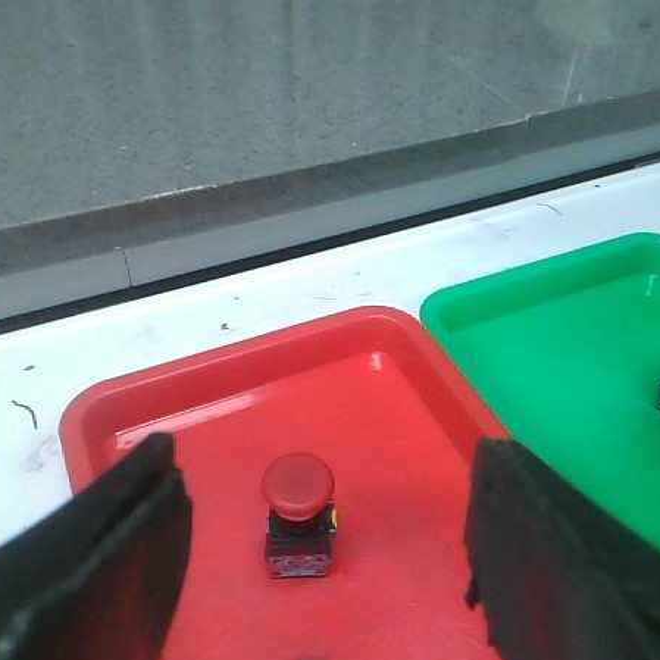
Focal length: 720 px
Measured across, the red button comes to 37 mm.
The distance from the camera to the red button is 378 mm.
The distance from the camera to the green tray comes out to 574 mm.
